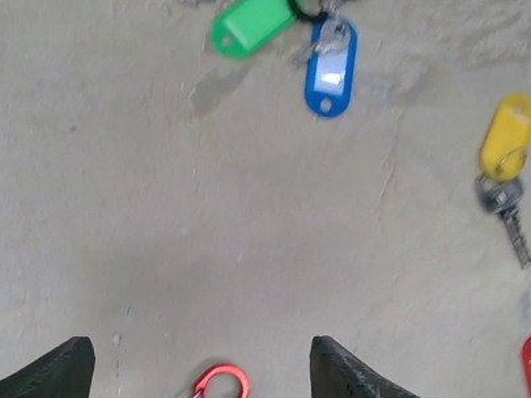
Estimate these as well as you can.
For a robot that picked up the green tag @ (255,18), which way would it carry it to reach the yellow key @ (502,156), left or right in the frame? right
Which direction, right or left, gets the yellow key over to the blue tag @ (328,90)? left
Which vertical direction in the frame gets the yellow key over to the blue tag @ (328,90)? up
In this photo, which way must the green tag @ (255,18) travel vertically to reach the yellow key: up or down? down
